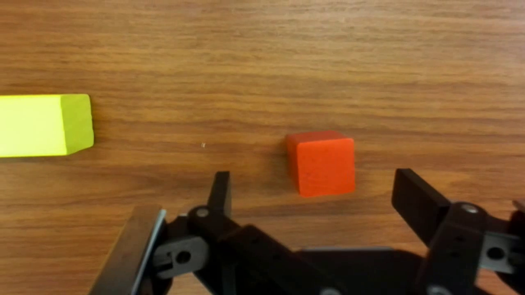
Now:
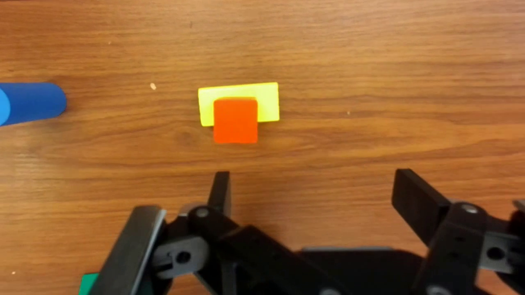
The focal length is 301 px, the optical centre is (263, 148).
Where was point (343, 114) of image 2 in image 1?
[190, 144]
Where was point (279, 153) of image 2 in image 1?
[97, 198]
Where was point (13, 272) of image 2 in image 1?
out of view
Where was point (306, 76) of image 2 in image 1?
[131, 87]
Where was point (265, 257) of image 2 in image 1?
on the gripper
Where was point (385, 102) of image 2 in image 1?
[252, 130]
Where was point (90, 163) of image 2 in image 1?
out of view
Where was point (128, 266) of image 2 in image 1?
on the gripper
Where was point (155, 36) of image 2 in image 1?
out of view
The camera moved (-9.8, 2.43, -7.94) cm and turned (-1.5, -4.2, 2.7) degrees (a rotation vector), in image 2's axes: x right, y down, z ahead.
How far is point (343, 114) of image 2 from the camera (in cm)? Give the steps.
Match in image 1: (190, 144)
Lens distortion: small
Corrected for the turn = (190, 144) rotated by (1.5, 4.2, -2.7) degrees = (213, 139)
Parallax in x = 213 − 343 = -130 px
Pixels from centre = 213 − 263 = -50 px
Depth = (focal length × move right − pixels from centre × move ahead) ÷ parallax = (301 × (-9.8) − (-50) × (-7.94)) ÷ (-130) = (-2949.8 − 397) ÷ (-130) = -3346.8 ÷ (-130) = 25.7 cm
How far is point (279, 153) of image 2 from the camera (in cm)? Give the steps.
Match in image 1: (97, 198)
Lens distortion: small
Corrected for the turn = (97, 198) rotated by (1.5, 4.2, -2.7) degrees = (128, 195)
Parallax in x = 128 − 279 = -151 px
Pixels from centre = 128 − 263 = -135 px
Depth = (focal length × move right − pixels from centre × move ahead) ÷ parallax = (301 × (-9.8) − (-135) × (-7.94)) ÷ (-151) = (-2949.8 − 1071.9) ÷ (-151) = -4021.7 ÷ (-151) = 26.6 cm
